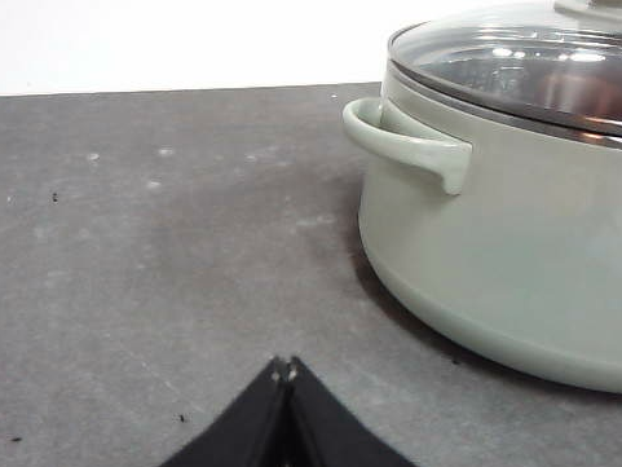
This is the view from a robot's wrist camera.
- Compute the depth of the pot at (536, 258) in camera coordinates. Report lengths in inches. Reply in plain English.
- Estimated at 10.1 in.
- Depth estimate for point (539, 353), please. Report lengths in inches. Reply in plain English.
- Maybe 10.8 in.
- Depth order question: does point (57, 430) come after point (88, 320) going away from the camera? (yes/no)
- No.
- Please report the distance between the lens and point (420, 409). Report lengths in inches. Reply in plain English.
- Approximately 11.2 in.
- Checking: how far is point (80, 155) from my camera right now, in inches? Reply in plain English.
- Estimated at 20.7 in.
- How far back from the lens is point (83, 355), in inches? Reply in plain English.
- 11.9 in.
